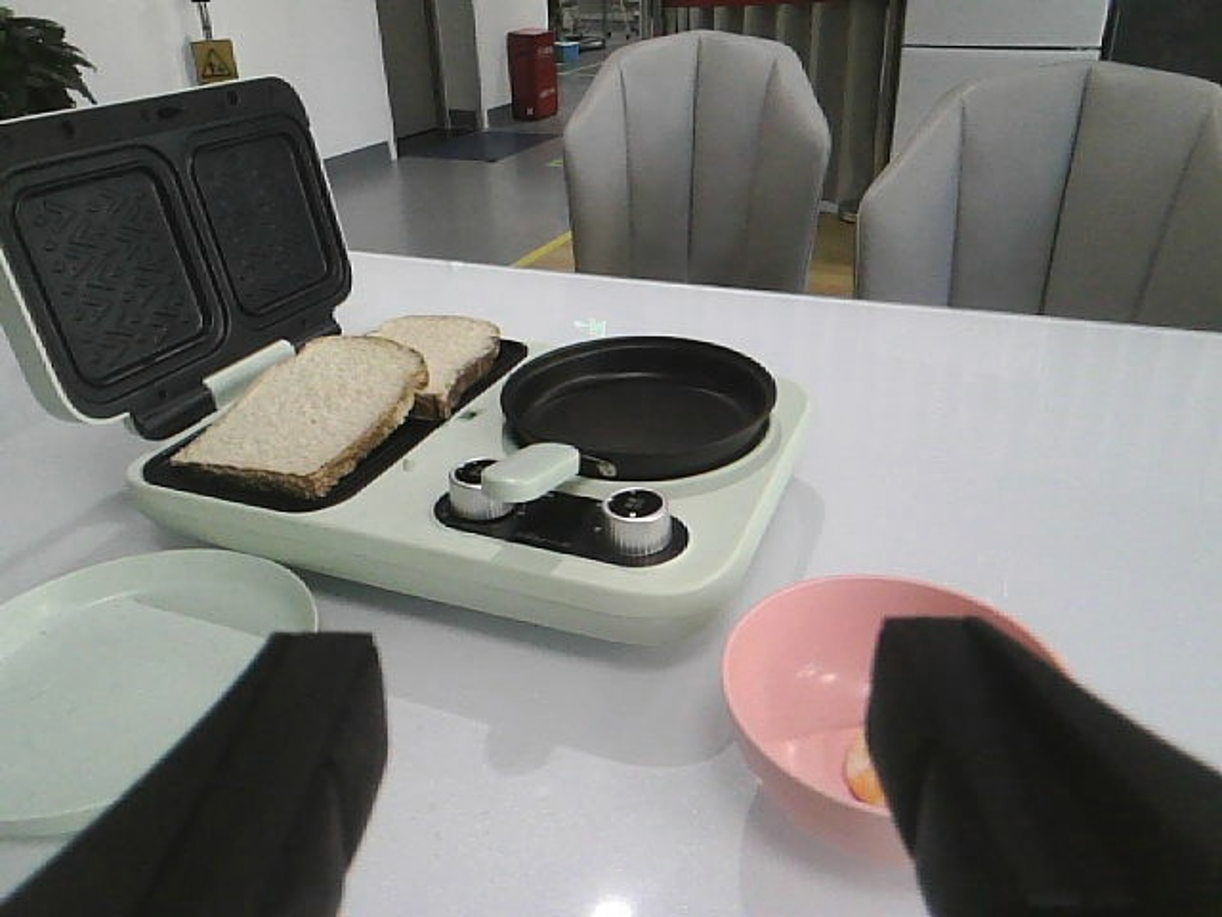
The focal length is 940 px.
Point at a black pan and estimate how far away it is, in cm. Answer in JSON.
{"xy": [652, 409], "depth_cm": 58.3}
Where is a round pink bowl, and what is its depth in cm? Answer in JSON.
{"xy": [799, 650], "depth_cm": 40.7}
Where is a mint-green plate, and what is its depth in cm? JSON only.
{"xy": [125, 648], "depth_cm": 47.8}
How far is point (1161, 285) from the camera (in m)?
1.158
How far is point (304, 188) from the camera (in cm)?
69.0
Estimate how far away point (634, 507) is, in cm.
44.0
